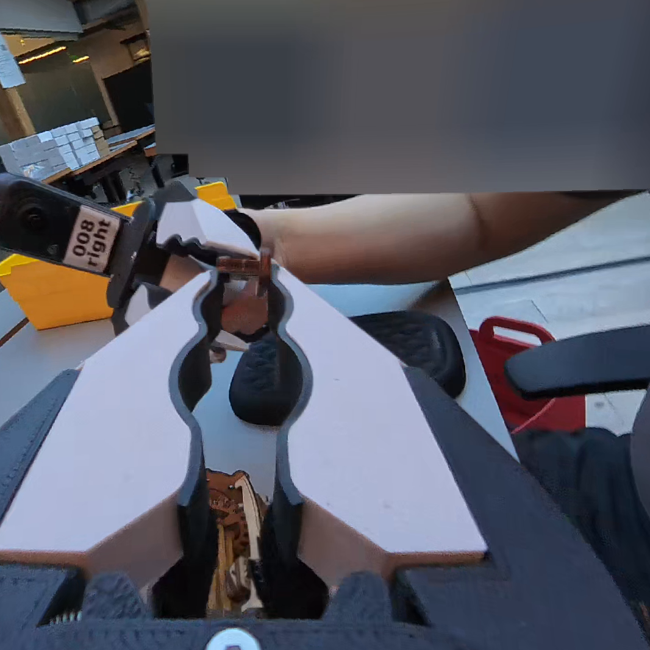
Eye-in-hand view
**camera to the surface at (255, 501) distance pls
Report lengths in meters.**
Close to 0.230 m.

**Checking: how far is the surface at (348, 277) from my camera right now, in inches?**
That's 17.5 in.

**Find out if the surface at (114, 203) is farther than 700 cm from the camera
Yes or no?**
no

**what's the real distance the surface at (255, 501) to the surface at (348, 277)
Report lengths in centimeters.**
Close to 25.4 cm.

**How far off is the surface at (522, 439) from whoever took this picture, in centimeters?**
Looks like 51.9 cm.

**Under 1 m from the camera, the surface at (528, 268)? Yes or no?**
no

